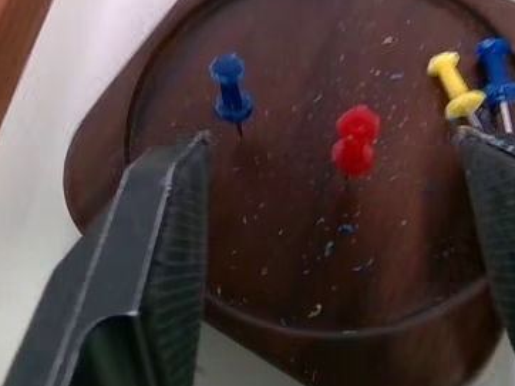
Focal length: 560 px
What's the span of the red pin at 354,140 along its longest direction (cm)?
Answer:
1.4 centimetres
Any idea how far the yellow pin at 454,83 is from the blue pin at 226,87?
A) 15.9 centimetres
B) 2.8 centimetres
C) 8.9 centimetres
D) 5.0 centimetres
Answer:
D) 5.0 centimetres
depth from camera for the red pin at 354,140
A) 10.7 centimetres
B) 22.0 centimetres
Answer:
A) 10.7 centimetres
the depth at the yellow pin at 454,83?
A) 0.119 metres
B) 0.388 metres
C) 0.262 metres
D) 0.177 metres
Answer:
A) 0.119 metres
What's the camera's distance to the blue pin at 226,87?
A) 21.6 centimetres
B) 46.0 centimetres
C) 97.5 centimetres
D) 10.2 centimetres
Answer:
D) 10.2 centimetres
